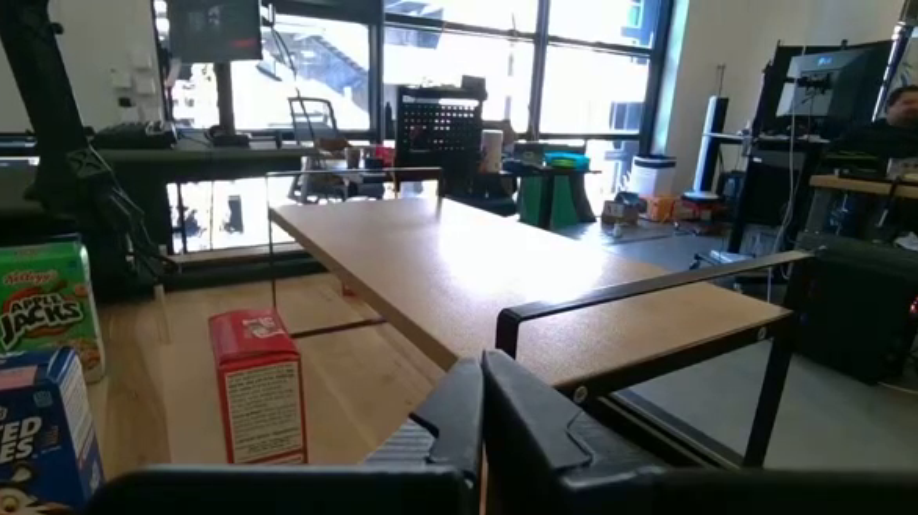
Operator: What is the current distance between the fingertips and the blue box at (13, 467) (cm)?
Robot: ~26.4 cm
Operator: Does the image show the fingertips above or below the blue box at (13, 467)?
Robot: Above
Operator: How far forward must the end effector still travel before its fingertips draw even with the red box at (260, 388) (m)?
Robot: ~0.137 m
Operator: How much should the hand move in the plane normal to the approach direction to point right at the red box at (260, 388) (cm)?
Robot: Left: 10.4 cm; down: 9.2 cm
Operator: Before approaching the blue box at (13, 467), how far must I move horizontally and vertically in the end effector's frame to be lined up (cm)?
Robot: Left: 21.6 cm; down: 11.4 cm
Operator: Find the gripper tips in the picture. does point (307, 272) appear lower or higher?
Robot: Higher
